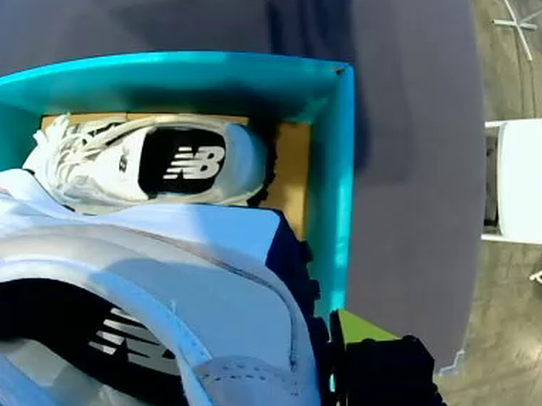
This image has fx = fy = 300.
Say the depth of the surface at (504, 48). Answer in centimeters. That's 107.0 cm.
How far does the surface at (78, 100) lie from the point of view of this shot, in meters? It's roughly 0.250 m from the lens.
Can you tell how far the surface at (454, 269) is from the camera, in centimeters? The camera is 32.7 cm from the surface at (454, 269).
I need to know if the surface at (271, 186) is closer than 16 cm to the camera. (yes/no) No
